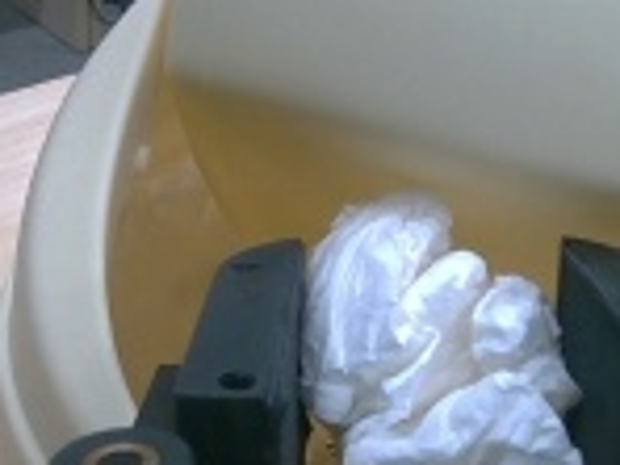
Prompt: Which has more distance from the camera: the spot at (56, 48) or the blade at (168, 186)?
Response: blade not visible

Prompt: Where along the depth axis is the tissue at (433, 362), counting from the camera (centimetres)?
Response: 9.1 cm

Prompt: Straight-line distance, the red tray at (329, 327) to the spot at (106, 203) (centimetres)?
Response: red tray not found

